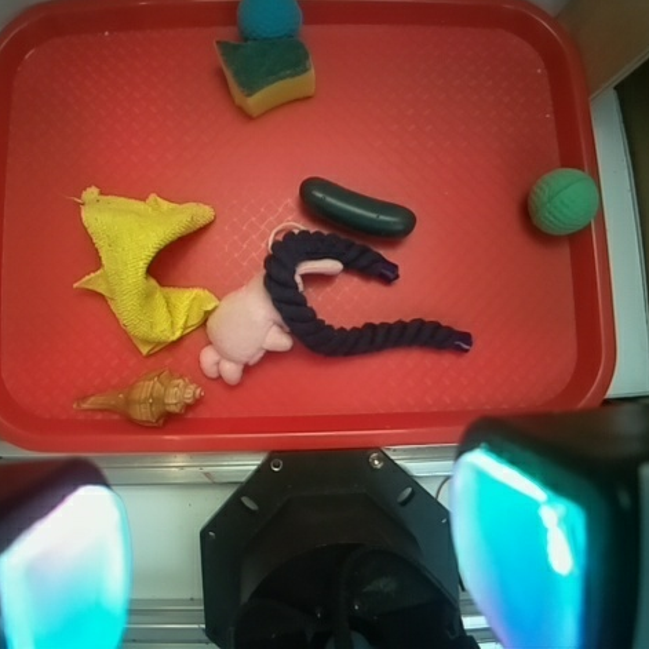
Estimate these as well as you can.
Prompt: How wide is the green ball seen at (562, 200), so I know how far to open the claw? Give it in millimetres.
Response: 41 mm

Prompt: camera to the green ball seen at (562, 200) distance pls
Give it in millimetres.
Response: 267 mm

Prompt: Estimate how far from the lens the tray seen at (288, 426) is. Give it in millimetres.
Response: 279 mm

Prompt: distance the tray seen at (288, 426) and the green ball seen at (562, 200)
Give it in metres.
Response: 0.216 m

